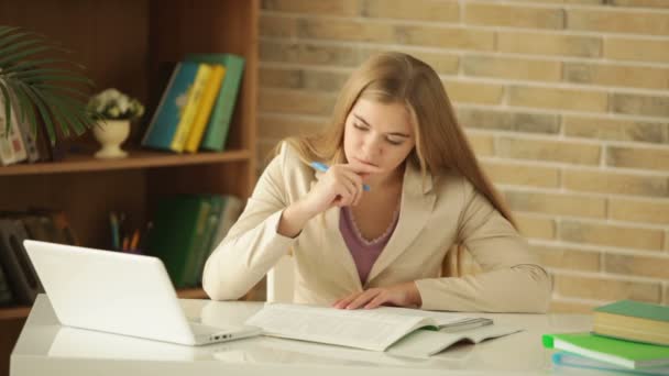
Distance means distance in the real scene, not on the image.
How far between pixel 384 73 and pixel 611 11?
174 centimetres

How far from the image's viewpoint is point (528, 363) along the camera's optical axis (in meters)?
2.58

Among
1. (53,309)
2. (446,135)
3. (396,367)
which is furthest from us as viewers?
(446,135)

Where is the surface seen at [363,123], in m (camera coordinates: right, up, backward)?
(0.06, 0.14, -3.44)

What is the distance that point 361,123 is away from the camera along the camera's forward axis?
344 cm

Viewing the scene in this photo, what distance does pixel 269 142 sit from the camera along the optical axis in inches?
221

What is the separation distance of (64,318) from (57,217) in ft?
6.64

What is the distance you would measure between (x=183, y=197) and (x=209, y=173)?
0.39 feet

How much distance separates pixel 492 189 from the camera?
3.70 meters

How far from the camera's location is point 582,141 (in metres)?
5.16

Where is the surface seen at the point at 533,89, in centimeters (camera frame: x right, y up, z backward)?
(63, 31, -519)

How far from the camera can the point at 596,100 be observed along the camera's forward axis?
16.8ft

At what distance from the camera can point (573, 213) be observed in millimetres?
5194

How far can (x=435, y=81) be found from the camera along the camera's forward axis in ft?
11.8

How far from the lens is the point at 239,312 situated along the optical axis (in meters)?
3.07

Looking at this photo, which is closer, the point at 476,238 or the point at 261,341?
the point at 261,341

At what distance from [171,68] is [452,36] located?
0.91 metres

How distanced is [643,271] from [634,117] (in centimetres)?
48

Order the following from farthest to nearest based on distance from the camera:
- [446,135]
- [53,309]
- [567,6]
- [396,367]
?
1. [567,6]
2. [446,135]
3. [53,309]
4. [396,367]

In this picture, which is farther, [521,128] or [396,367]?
[521,128]

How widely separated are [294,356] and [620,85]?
2.77m

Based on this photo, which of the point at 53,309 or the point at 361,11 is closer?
the point at 53,309

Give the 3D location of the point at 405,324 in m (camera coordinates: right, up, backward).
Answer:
(0.12, -0.23, -2.75)
